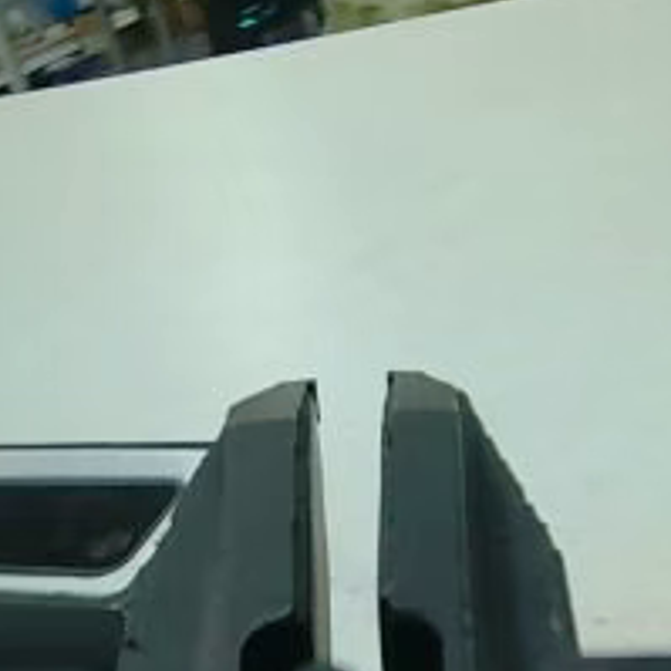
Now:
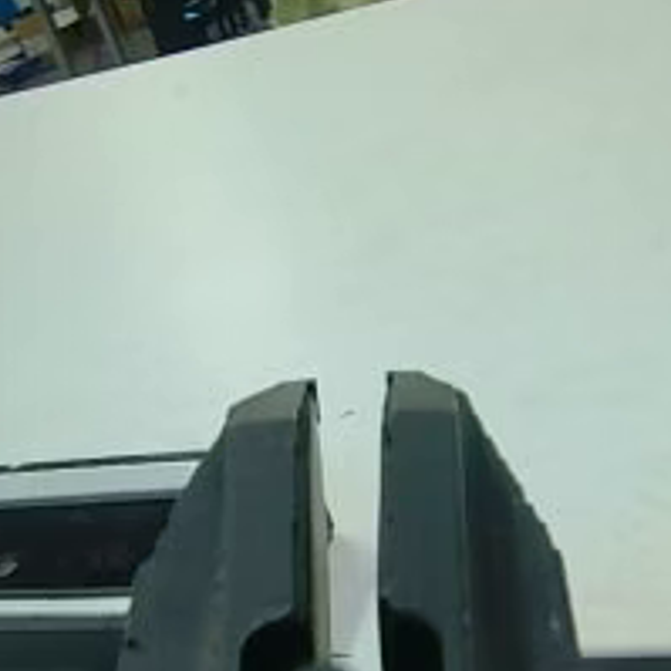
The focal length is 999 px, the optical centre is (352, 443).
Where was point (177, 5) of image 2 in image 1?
[234, 11]
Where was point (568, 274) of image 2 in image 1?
[567, 292]
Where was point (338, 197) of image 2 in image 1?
[353, 203]
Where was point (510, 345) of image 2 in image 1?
[500, 359]
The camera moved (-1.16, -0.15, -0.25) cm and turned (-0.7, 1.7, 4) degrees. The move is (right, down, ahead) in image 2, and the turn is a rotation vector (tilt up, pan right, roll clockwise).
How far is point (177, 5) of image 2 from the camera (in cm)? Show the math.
In image 1: (234, 11)
Lens distortion: small
Without the rotation = (234, 11) rotated by (0.7, -1.7, -4) degrees = (173, 5)
Disparity in x = 173 - 177 = -4 px, too small to triangulate
Estimated depth ≈ 320.9 cm
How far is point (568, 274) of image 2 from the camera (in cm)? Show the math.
In image 1: (567, 292)
Lens distortion: small
Without the rotation = (567, 292) rotated by (0.7, -1.7, -4) degrees = (525, 267)
Disparity in x = 525 - 568 = -43 px
Pixels from centre = 525 - 352 = 173 px
Depth = (focal length * move right - pixels from centre * move ahead) / disparity = (999 * (-1.16) - 173 * (-0.25)) / (-43) = (-1158.84 - (-43.25)) / (-43) = -1115.59 / (-43) = 25.9 cm
